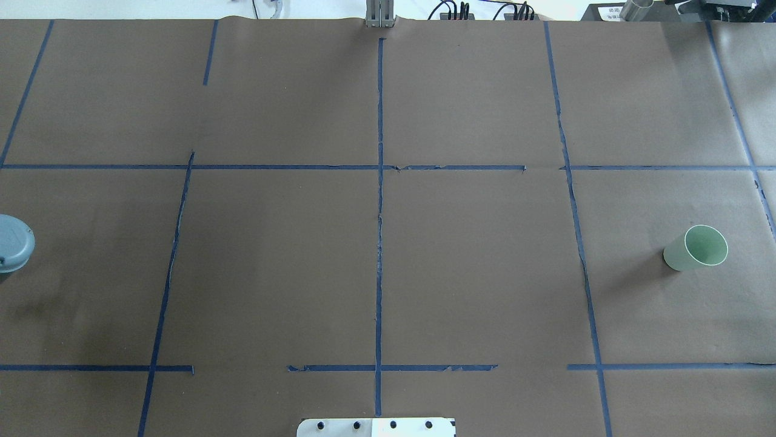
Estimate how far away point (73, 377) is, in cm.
74.1
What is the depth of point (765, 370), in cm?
76.2
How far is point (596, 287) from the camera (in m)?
0.814
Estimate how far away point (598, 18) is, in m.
1.070
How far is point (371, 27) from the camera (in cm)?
102.1
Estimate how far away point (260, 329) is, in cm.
77.5
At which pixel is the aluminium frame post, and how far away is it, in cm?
(379, 13), 99.2 cm
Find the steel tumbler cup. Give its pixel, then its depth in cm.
(630, 11), 107.7 cm
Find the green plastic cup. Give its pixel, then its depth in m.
(702, 246), 0.800 m
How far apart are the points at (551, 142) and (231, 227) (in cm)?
70.5
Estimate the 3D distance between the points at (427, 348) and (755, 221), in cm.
72.2
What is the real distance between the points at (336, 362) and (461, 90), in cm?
64.8
